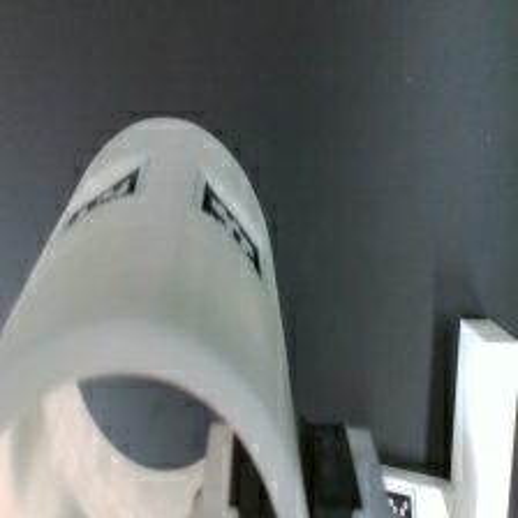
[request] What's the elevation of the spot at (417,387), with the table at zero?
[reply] 0.0 centimetres
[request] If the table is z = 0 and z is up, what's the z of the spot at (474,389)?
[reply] 2.2 centimetres
